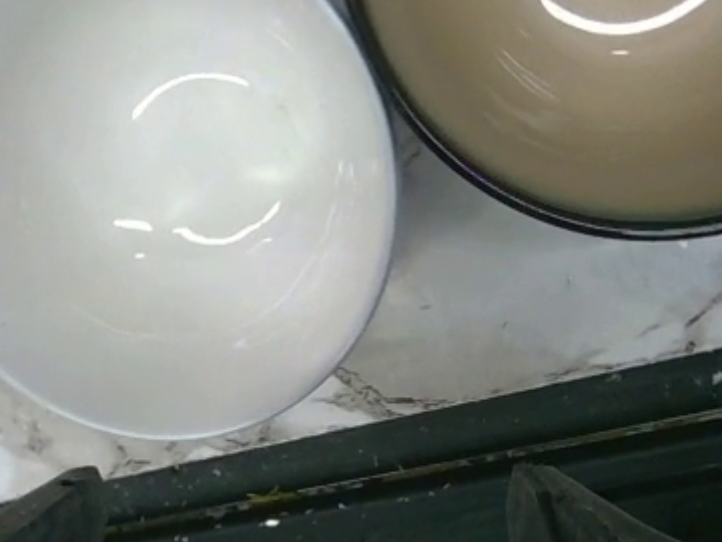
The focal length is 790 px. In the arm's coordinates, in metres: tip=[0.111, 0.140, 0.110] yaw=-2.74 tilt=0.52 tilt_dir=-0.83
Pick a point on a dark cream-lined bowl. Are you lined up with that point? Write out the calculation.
Dark cream-lined bowl: pixel (636, 69)
Where the gripper would land: (386, 329)
Offset right in the picture: about 0.064 m
Offset up in the picture: about 0.073 m
Picture right, in the arm's axes = (cos(yaw), sin(yaw)) = (cos(-2.74), sin(-2.74)) = (-0.920, -0.391)
Picture up, in the arm's axes = (-sin(yaw), cos(yaw)) = (0.391, -0.920)
Move = offset right * picture right + offset up * picture up = 0.064 * (-0.920, -0.391) + 0.073 * (0.391, -0.920) = (-0.030, -0.092) m
Goal = tip + move = (0.111, 0.140) + (-0.030, -0.092) = (0.081, 0.048) m
Distance to move = sqrt((-0.030)^2 + (-0.092)^2) = 0.097 m
Lined up (within 0.02 m)? 0.097 >= 0.02, so no
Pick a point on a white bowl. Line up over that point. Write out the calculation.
White bowl: pixel (137, 149)
Where the gripper would land: (386, 329)
Offset right in the picture: about -0.073 m
Offset up in the picture: about 0.053 m
Picture right, in the arm's axes = (cos(yaw), sin(yaw)) = (cos(-2.74), sin(-2.74)) = (-0.920, -0.391)
Picture up, in the arm's axes = (-sin(yaw), cos(yaw)) = (0.391, -0.920)
Move = offset right * picture right + offset up * picture up = -0.073 * (-0.920, -0.391) + 0.053 * (0.391, -0.920) = (0.088, -0.020) m
Goal = tip + move = (0.111, 0.140) + (0.088, -0.020) = (0.199, 0.120) m
Distance to move = sqrt(0.088^2 + (-0.020)^2) = 0.090 m
Lined up before the move (within 0.02 m)? 0.090 >= 0.02, so no
